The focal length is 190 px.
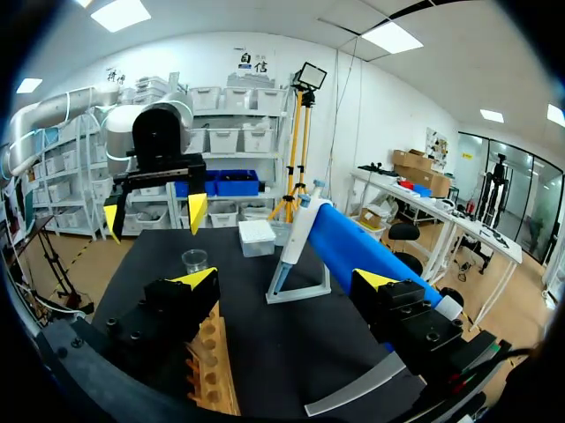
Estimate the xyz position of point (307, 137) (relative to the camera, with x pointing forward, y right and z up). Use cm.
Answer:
(233.3, 28.1, 90.1)

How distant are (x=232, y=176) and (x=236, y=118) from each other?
2.224 feet

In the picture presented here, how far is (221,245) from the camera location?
61.1 centimetres

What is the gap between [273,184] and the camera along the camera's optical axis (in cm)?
225.3

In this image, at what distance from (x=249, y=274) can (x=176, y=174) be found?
0.369 m

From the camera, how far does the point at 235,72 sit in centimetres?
178.7

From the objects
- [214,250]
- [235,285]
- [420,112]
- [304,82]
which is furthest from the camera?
[420,112]

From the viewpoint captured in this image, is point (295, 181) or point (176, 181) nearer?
point (176, 181)

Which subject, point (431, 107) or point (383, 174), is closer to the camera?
point (383, 174)

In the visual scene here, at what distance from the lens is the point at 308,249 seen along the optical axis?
2.031 ft

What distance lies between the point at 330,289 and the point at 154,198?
74.91 inches

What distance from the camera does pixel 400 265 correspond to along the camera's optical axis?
0.143 metres

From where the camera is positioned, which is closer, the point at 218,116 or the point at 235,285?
the point at 235,285

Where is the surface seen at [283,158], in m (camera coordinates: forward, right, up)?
(1.821, -0.025, 0.480)

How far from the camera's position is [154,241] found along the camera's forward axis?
564 mm

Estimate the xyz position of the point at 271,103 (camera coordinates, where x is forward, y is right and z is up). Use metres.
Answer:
(1.600, -0.143, 0.991)

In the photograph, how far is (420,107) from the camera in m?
2.688

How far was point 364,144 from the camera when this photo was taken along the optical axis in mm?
2636

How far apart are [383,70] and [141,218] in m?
4.129

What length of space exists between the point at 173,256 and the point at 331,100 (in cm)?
258.1

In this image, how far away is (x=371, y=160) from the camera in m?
2.784

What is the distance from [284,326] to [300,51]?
280.9 centimetres

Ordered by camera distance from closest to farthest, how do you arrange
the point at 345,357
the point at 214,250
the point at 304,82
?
1. the point at 345,357
2. the point at 214,250
3. the point at 304,82
